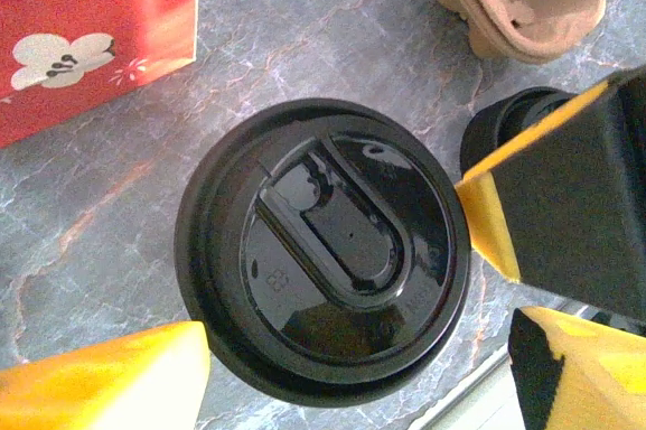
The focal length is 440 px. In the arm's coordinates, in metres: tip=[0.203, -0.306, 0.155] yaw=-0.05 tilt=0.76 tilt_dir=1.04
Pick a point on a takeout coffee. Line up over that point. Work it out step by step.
Takeout coffee: pixel (324, 251)
Where the gripper would land: (318, 316)
Offset right in the picture ≈ 0.001 m
Offset up in the picture ≈ 0.017 m
Picture right, in the arm's axes = (cos(yaw), sin(yaw)) = (cos(-0.05), sin(-0.05)) = (0.999, -0.050)
Picture up, in the arm's axes = (-sin(yaw), cos(yaw)) = (0.050, 0.999)
Move = offset right · picture right + offset up · picture up = 0.001 · (0.999, -0.050) + 0.017 · (0.050, 0.999) = (0.002, 0.017) m
New position = tip + move = (0.203, -0.306) + (0.002, 0.017) = (0.205, -0.289) m
Distance to move = √(0.002² + 0.017²) = 0.017 m
Lined up already (within 0.02 m)? 0.017 < 0.02, so yes
